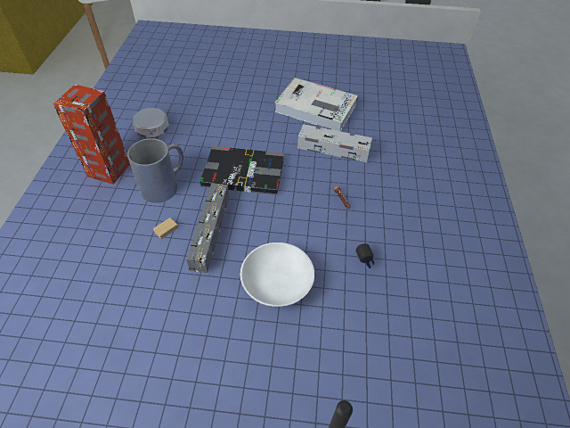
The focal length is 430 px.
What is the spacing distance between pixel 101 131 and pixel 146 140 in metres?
0.091

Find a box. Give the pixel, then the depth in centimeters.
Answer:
[93, 133], 87.3 centimeters

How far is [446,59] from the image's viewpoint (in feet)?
4.415

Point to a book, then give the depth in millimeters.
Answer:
(316, 104), 1138 millimeters

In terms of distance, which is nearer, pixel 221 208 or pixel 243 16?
pixel 221 208

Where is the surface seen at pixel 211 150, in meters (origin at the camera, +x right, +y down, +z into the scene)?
(-0.176, -0.153, 1.040)

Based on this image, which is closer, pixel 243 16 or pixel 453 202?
pixel 453 202

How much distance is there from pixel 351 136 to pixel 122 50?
0.795 meters

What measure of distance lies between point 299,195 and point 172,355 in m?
0.431

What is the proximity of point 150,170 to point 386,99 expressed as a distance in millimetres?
686

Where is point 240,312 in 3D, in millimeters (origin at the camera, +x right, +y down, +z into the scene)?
(-81, 180, 792)

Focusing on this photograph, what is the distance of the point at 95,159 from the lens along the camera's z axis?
3.065 feet

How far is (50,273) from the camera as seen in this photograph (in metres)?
0.837

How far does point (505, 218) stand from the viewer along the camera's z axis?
944mm

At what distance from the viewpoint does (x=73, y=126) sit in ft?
2.866

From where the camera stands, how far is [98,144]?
89.8 centimetres

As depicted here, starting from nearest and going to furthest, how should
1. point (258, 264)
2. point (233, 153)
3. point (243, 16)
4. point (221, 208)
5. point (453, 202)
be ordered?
point (258, 264), point (221, 208), point (453, 202), point (233, 153), point (243, 16)

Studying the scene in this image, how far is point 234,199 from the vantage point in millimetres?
966

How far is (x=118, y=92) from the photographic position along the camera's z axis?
3.960ft

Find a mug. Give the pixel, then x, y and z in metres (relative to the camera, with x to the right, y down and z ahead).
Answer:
[157, 174], at (-0.263, -0.082, 0.892)

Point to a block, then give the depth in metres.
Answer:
(166,228), 0.894 metres
